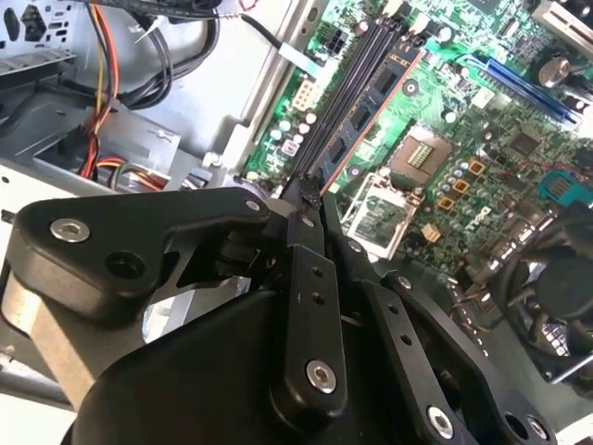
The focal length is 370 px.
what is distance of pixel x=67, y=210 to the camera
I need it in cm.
Roughly 7.4cm
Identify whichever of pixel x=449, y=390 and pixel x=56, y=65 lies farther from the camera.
Pixel x=56, y=65
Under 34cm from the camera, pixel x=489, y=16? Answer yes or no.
Yes
